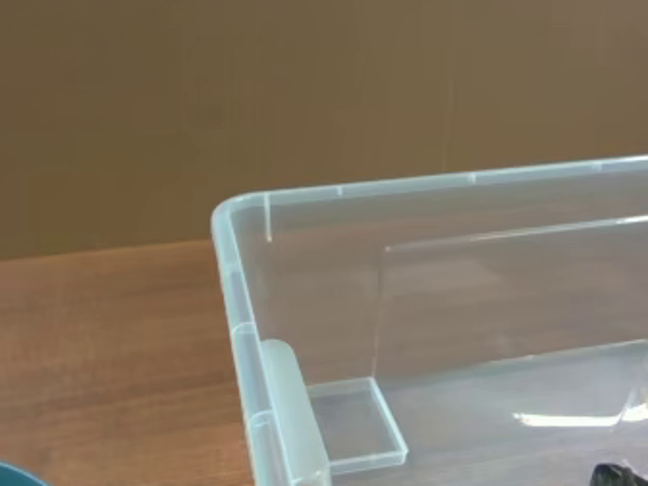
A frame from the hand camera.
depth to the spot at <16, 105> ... 52.7 centimetres
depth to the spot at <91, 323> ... 47.6 centimetres
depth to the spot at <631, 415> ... 37.1 centimetres
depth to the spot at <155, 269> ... 55.5 centimetres
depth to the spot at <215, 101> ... 56.7 centimetres
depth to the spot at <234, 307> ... 25.9 centimetres
